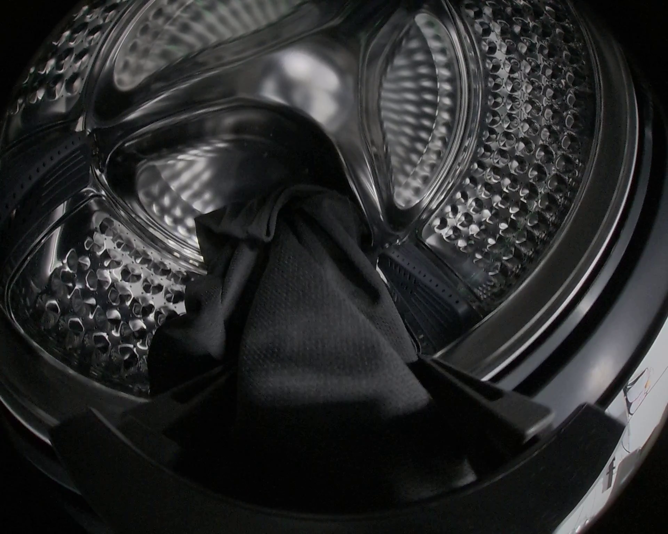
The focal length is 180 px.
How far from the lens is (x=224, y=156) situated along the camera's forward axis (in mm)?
147

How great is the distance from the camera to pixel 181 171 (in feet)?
0.47

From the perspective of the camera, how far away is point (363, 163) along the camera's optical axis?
18.3 centimetres

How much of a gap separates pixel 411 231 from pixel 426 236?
27 millimetres

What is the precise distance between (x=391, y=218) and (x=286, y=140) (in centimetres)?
17.3

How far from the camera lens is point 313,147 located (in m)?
0.16

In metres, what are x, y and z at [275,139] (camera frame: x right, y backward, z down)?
(-0.056, -0.149, -0.123)

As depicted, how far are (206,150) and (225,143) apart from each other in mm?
21

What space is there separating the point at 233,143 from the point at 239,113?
30mm

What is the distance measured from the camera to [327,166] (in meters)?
0.18

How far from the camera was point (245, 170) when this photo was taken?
0.17 m

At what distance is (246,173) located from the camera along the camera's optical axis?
16.7 cm

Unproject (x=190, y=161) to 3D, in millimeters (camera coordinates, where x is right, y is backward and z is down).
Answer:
(-145, -138, -107)

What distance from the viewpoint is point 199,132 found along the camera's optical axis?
0.12 metres

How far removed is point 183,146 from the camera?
12.4cm

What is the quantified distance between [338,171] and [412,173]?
0.11m

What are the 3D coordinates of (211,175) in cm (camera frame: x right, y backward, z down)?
(-12.9, -15.7, -9.7)
